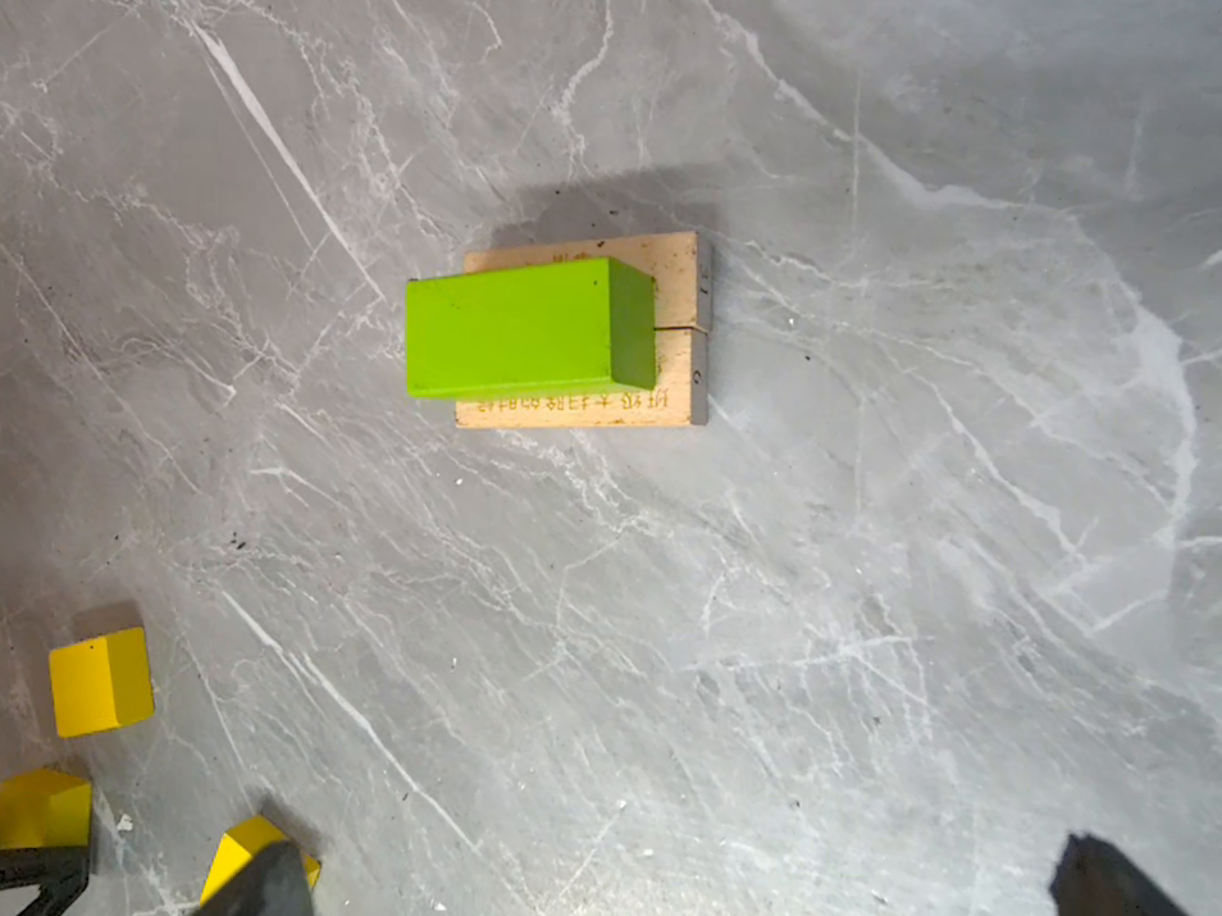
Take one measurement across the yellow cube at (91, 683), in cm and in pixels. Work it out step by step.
Real size ~ 3.4 cm
Edges: (53, 689), (149, 675)
Apparent size = sqrt((149 - 53)**2 + (689 - 675)**2) = 97 px
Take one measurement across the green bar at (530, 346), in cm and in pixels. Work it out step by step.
Real size ~ 3.0 cm
Edges: (527, 267), (532, 395)
Apparent size = sqrt((532 - 527)**2 + (395 - 267)**2) = 128 px
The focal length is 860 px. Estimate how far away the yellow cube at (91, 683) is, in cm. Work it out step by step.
Depth = focal length * real size / apparent size = 860 * 3.4 / 97 = 30.1 cm
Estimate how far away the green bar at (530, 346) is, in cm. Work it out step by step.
Depth = focal length * real size / apparent size = 860 * 3.0 / 128 = 20.2 cm
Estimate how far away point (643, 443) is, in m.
0.252
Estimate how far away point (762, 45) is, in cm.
24.6
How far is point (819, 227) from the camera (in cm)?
23.8
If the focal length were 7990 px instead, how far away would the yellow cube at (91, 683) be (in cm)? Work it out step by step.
Depth = focal length * real size / apparent size = 7990 * 3.4 / 97 = 280.1 cm
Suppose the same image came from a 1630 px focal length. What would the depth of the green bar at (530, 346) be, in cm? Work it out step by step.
Depth = focal length * real size / apparent size = 1630 * 3.0 / 128 = 38.2 cm
